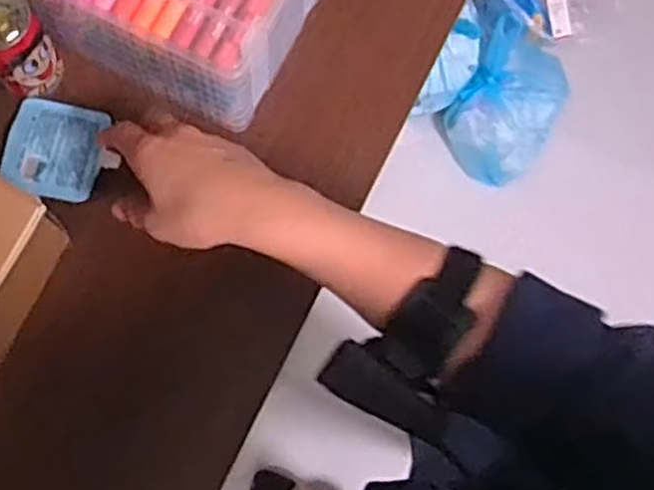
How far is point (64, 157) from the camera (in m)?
0.602
